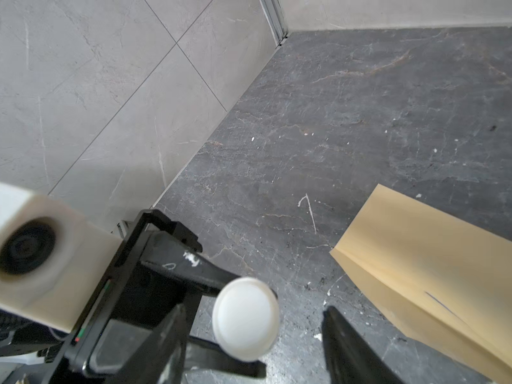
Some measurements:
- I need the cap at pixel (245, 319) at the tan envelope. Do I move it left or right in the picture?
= right
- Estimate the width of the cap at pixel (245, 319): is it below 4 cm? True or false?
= True.
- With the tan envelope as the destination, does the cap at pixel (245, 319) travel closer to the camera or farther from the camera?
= farther
